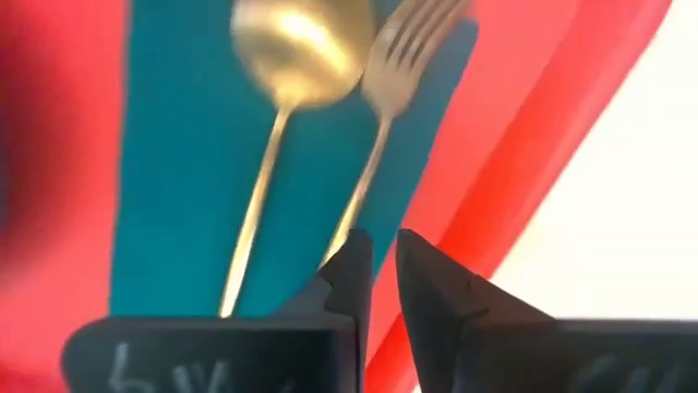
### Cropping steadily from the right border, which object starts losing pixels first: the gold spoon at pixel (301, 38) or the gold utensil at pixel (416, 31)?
the gold utensil

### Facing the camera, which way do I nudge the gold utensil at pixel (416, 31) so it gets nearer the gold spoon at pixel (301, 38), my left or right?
right

